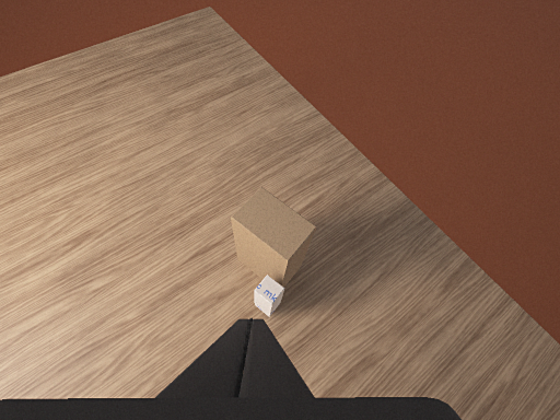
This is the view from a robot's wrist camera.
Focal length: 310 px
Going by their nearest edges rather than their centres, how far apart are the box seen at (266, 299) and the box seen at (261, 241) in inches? 0.3
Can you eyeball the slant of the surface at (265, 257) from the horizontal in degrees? 90
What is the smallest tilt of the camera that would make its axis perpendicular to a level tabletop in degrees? 28
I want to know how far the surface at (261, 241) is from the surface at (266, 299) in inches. 2.2
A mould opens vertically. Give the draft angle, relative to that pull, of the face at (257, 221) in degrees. 90
